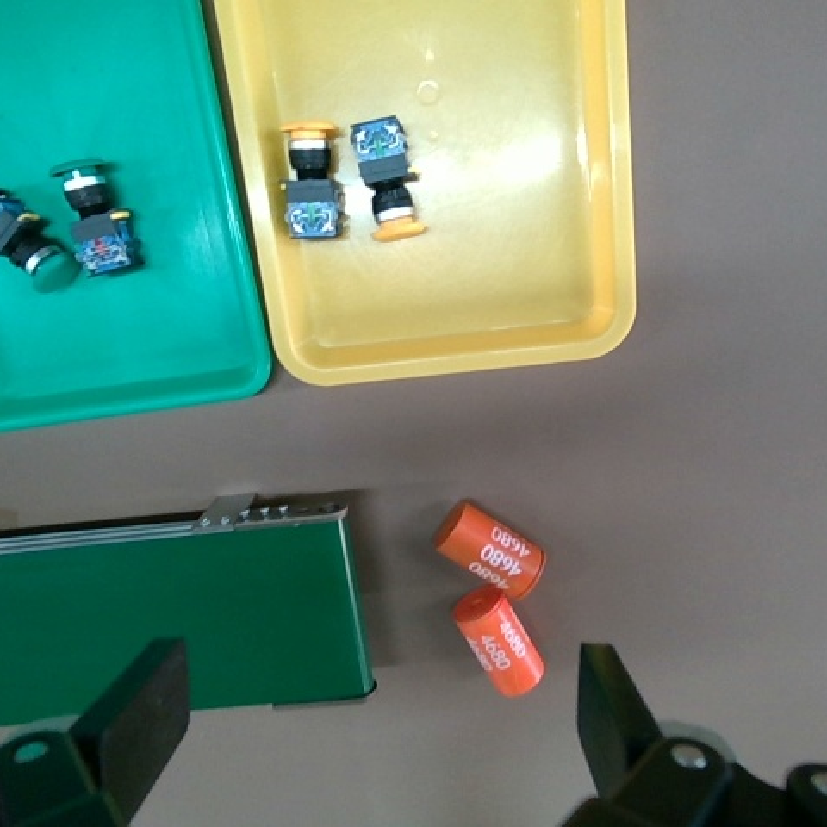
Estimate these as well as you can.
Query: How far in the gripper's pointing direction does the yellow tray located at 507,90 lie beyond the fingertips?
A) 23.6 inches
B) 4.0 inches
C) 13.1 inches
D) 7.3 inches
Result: C)
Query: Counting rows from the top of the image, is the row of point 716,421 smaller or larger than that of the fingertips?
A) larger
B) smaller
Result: B)
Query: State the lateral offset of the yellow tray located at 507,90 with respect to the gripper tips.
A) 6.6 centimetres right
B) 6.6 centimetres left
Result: A)
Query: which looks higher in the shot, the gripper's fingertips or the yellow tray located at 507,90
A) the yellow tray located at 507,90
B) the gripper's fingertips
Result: A)
